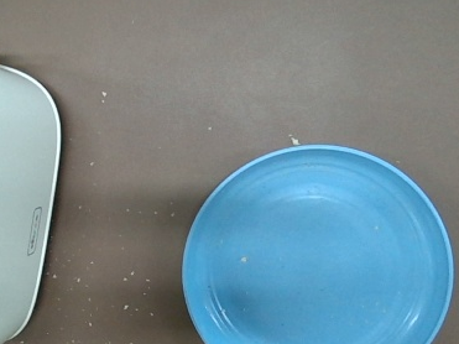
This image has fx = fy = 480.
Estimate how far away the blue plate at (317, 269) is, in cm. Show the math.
Real size ≈ 19.9 cm
Edge pixels: (183, 272), (453, 272)
Size in pixels = 453 - 183 = 270 px
Depth = focal length · real size / size in pixels = 480 · 19.9 / 270 = 35.4 cm
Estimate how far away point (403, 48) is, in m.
0.352
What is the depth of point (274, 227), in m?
0.377
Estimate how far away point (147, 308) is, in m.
0.408
